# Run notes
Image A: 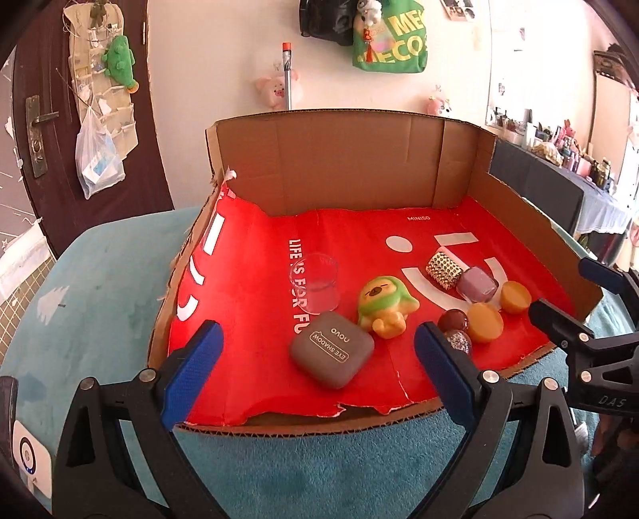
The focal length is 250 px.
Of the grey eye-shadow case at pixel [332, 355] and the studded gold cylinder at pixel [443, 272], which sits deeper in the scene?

The studded gold cylinder is deeper.

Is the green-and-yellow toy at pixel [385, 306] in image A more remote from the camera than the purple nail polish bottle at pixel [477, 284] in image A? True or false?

False.

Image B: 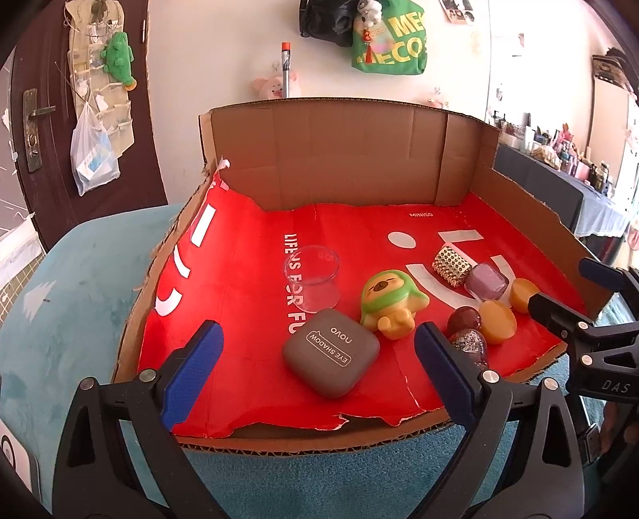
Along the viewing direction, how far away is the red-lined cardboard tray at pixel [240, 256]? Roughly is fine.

21 cm from the camera.

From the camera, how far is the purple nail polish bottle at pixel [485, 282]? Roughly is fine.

Its depth is about 17 cm.

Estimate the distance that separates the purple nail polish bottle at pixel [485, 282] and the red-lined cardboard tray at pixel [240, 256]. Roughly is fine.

roughly 22 cm

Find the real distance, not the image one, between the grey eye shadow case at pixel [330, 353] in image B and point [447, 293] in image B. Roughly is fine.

Close to 12 cm.

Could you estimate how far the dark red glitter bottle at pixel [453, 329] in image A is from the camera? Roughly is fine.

The depth is 15 cm.

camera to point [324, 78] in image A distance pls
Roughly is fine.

Estimated at 88 cm.

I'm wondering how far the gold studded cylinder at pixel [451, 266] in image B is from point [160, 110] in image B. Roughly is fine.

134 cm

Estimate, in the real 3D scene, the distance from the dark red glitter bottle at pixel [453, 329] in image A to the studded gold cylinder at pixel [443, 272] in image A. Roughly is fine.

approx 7 cm

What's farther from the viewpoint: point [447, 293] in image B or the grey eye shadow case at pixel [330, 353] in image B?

Point [447, 293] in image B is more distant.

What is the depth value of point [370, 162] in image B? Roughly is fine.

That's 28 cm.

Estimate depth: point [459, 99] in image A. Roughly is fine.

Approximately 91 cm.

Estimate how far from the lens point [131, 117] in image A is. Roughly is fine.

Roughly 70 cm.

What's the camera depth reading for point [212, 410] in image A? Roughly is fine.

Estimated at 12 cm.

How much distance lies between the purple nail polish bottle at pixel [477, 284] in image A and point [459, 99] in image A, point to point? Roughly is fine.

Around 123 cm.

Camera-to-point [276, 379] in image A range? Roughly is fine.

It's about 15 cm away.

